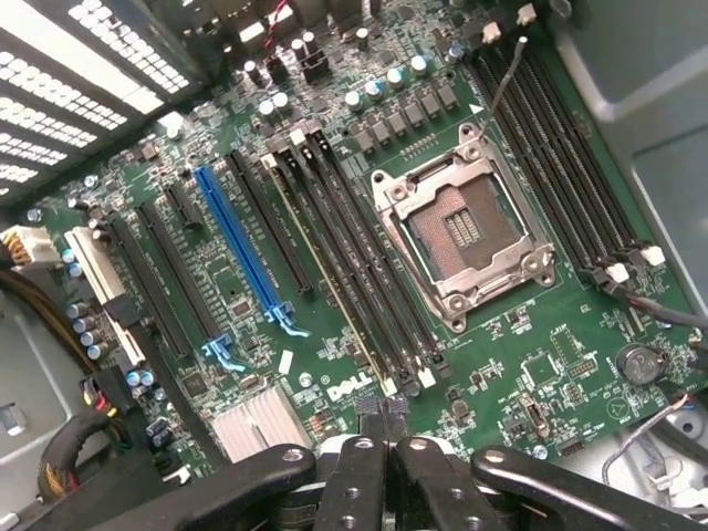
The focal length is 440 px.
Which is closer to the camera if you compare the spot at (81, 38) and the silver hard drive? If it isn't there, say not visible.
not visible
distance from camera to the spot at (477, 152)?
240 mm
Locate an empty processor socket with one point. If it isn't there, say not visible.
(465, 232)
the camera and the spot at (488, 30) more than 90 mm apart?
Yes
